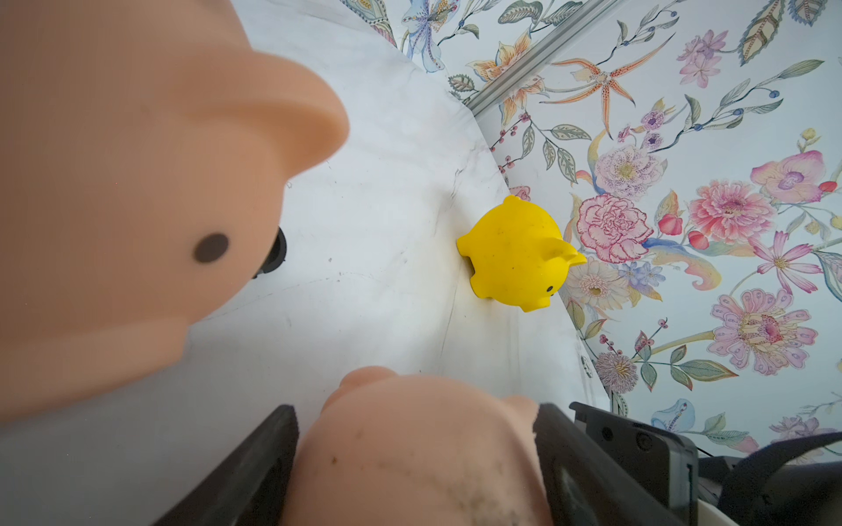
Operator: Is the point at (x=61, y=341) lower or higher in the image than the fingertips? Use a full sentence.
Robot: In the image, the point at (x=61, y=341) appears higher than the fingertips.
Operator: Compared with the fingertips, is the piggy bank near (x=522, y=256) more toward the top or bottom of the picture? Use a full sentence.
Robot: The piggy bank near (x=522, y=256) is nearer the top of the picture than the fingertips.
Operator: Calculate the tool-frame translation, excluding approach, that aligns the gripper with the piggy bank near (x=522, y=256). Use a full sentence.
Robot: It's 10.5 centimetres to the right and 4.5 centimetres down in the gripper's frame.
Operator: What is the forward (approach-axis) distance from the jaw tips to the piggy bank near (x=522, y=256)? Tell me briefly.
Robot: About 20.1 centimetres, forward only.
